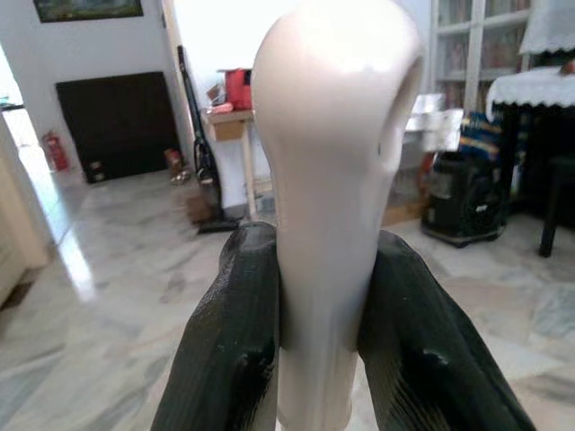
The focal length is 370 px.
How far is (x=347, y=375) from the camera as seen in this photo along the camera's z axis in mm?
91

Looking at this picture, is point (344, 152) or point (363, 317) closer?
point (344, 152)

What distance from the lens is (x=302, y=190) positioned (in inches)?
2.46

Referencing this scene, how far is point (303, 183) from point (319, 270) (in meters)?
0.017

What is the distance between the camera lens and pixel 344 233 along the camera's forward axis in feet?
0.211

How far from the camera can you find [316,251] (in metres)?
0.066

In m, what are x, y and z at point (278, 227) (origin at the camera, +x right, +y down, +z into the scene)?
(-0.003, 0.003, 0.075)

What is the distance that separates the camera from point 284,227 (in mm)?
71

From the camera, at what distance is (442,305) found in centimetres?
6.5

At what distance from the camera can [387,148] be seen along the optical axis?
0.201 ft

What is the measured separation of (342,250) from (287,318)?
23mm

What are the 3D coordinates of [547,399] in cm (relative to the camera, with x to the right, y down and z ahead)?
(67.4, 49.0, 96.8)

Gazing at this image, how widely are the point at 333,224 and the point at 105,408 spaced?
1.275 metres

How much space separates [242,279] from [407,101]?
0.043m

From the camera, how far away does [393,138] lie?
62 mm

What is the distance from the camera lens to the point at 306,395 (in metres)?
0.091

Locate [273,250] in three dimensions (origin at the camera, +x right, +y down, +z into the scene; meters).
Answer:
(-0.004, 0.008, 0.077)
